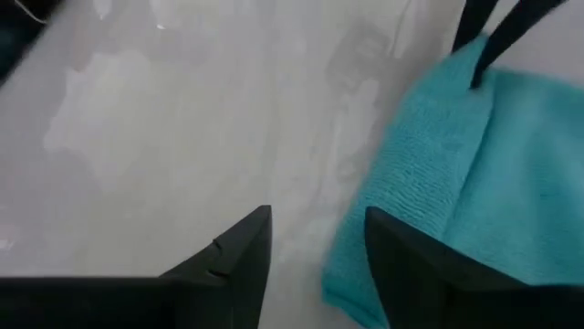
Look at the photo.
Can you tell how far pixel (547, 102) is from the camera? 6.2 in
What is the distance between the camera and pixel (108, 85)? 6.7 in
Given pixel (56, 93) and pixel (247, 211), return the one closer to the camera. pixel (247, 211)
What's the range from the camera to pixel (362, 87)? 6.5 in
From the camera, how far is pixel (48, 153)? 6.1 in
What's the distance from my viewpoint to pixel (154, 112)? 6.4 in
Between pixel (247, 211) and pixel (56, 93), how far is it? 5.3 in
